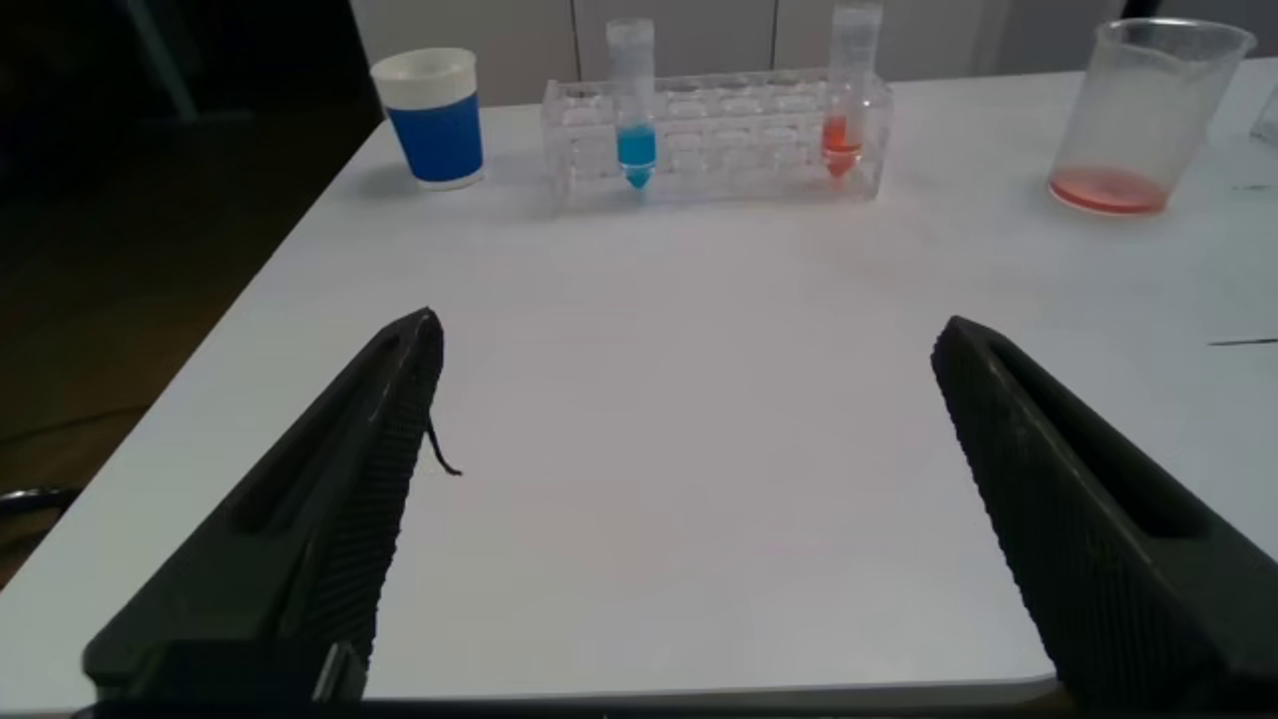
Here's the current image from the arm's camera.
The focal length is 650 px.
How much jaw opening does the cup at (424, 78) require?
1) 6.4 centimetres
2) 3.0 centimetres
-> 1)
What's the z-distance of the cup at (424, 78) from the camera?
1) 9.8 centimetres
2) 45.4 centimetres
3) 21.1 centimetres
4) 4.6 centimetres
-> 2)
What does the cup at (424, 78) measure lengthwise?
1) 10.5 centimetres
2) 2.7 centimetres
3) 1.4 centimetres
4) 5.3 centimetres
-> 1)
